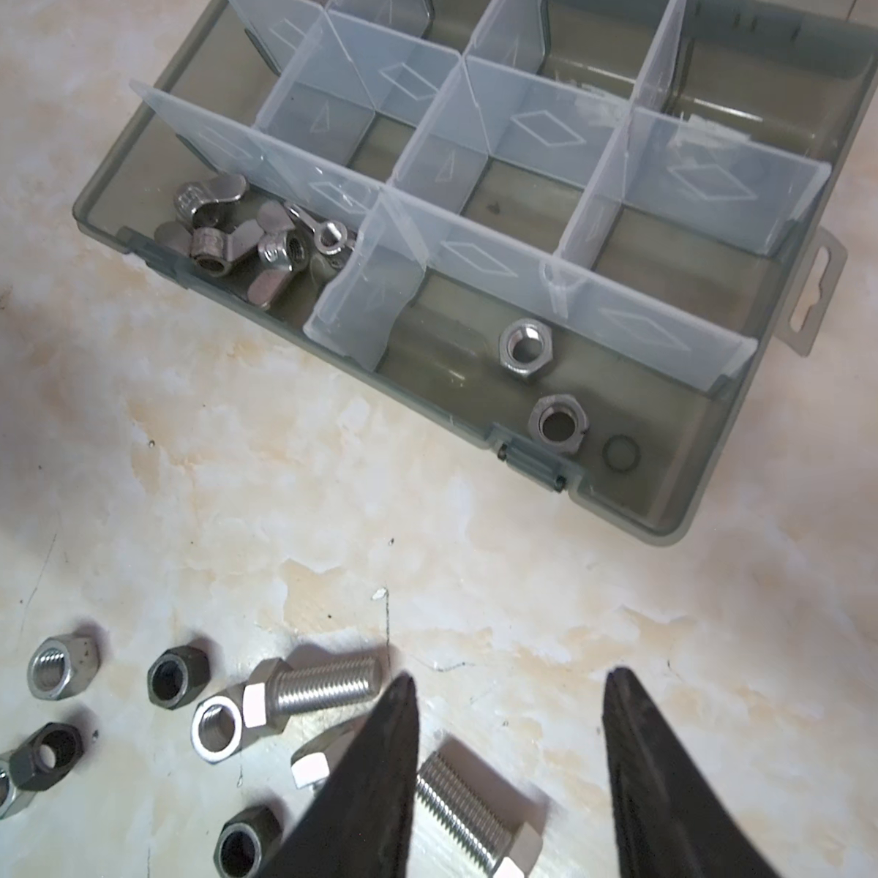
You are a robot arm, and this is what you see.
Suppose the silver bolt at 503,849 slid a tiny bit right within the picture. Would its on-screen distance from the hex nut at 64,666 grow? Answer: yes
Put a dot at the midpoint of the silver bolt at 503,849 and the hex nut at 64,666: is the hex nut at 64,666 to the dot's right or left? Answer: left
